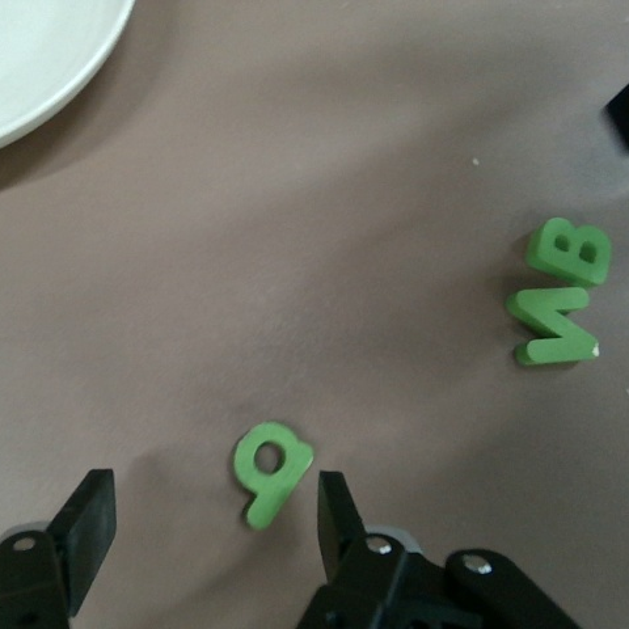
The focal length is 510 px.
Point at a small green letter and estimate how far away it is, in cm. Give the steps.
Position in the image: (273, 488)
Endpoints: (234, 453), (291, 492)
Apparent size = √((291 − 234)² + (492 − 453)²) = 69 px
Physical size ≈ 2.3 cm
Distance from the camera = focal length × physical size ÷ apparent size = 510 × 2.3 ÷ 69 = 17.0 cm
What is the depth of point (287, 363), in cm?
18.7
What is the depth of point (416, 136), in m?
0.22
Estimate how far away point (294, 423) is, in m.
0.18
